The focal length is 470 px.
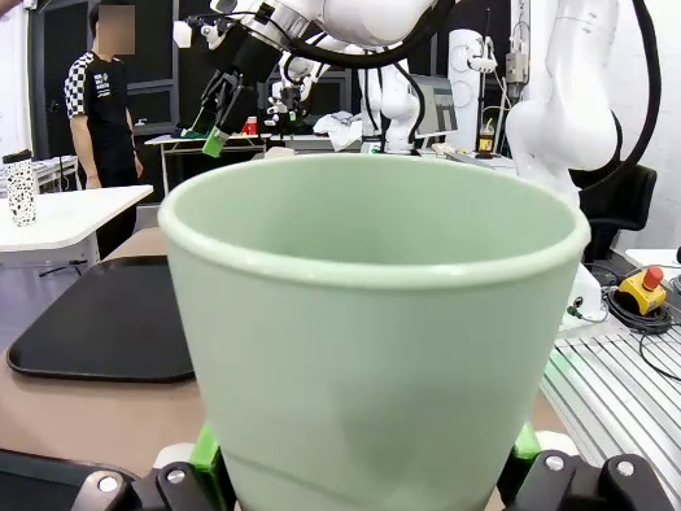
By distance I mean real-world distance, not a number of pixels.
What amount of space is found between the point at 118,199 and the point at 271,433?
1330 mm

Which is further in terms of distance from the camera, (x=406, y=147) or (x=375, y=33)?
(x=406, y=147)

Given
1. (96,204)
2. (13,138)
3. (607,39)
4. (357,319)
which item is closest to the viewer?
(357,319)

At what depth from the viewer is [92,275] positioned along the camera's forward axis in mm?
676

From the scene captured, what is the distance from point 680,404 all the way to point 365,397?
731 millimetres

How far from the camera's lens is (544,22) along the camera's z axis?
13.596 feet

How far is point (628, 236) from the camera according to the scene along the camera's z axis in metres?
2.95

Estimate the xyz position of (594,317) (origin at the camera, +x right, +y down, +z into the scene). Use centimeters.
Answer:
(46.2, 11.1, 76.4)

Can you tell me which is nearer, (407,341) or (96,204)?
(407,341)

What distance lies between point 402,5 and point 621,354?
2.145 feet

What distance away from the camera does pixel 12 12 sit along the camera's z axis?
368.4 centimetres

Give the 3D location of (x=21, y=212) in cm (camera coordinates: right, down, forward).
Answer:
(-80.2, -11.4, 98.6)

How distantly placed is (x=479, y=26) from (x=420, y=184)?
519.3 centimetres

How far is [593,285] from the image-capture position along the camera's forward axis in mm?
790

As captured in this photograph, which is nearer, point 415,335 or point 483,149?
point 415,335

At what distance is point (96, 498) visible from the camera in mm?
82

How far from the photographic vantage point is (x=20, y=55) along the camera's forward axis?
3854 millimetres

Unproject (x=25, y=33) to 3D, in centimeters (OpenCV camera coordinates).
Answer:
(-338.1, -237.8, 379.4)

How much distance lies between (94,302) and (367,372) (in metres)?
0.62

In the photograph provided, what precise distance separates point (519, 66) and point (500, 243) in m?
5.18

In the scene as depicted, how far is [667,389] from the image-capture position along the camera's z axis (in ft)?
1.94

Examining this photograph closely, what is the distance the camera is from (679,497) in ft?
1.29

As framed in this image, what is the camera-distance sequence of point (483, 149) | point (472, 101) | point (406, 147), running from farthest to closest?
point (472, 101) → point (483, 149) → point (406, 147)
